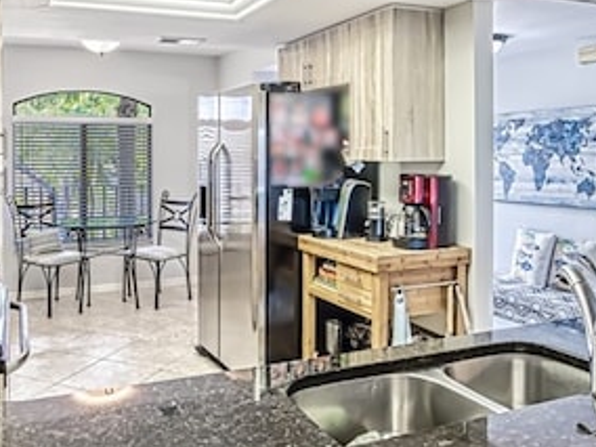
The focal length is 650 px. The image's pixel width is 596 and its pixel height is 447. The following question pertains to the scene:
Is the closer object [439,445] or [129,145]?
[439,445]

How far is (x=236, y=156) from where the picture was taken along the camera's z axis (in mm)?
4374

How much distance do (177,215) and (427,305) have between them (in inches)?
139

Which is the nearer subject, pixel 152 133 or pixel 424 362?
pixel 424 362

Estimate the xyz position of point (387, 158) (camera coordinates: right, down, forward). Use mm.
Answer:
(507, -384, 3797)

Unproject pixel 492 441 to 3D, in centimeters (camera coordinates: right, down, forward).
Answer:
(29, 32, 103)

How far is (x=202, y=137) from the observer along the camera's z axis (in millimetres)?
5785

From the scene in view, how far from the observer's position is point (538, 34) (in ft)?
16.7

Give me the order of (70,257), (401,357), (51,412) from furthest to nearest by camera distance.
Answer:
(70,257) → (401,357) → (51,412)

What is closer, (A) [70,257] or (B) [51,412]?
(B) [51,412]

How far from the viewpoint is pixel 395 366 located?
1707 mm

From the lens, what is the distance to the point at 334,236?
4212 mm

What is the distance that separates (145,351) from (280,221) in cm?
152

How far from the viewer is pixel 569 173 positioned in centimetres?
565

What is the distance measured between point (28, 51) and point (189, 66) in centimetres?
161

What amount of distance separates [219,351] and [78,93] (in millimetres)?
3197

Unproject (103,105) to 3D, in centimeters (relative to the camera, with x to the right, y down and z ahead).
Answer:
(-196, -119, 638)

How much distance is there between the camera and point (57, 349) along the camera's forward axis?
4739mm

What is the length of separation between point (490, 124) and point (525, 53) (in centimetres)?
268

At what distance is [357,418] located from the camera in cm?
167

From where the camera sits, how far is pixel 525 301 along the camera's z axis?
516 cm

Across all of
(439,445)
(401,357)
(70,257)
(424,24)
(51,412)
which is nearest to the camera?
(439,445)

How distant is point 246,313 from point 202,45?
98.0 inches
